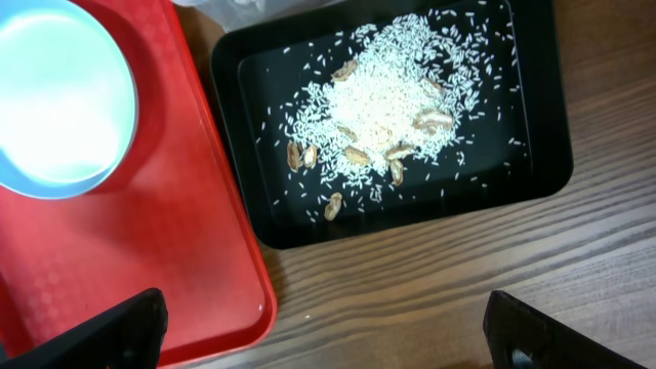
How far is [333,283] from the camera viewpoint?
33.1cm

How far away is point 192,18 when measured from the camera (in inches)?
11.99

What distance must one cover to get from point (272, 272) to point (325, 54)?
8.44 inches

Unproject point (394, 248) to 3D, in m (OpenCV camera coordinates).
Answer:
(0.067, 0.063, 0.322)

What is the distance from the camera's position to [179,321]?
0.35 meters

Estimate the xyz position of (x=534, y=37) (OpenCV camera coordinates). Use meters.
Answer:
(0.172, -0.120, 0.269)

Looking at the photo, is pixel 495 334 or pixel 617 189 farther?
pixel 617 189

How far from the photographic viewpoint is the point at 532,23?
267mm

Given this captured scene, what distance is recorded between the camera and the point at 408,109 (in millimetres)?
297

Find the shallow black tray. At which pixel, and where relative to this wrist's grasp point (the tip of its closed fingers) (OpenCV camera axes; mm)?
(518, 168), offset (177, -49, 208)

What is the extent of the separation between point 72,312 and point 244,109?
289 millimetres

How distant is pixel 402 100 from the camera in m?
0.30

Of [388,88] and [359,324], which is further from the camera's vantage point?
[359,324]

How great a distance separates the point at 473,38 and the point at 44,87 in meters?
0.40

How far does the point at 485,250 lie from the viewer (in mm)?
317

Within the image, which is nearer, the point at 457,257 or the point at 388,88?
the point at 388,88

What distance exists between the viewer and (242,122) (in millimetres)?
303

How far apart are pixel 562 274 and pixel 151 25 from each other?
0.45 meters
